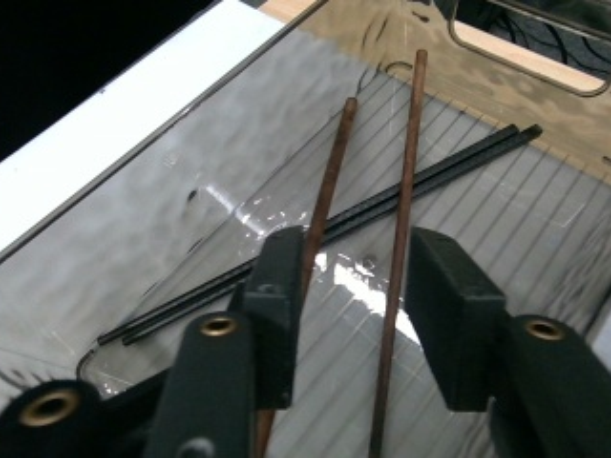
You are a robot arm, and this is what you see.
Taking depth into account, what's the distance between the spot at 119,107 and the spot at 302,75?
A: 34 centimetres B: 22 centimetres C: 14 centimetres D: 9 centimetres
-> C
please estimate depth for the spot at 10,189
A: 50 centimetres B: 99 centimetres C: 25 centimetres
-> C
The spot at 606,102 — depth?
A: 19 centimetres B: 35 centimetres
-> A
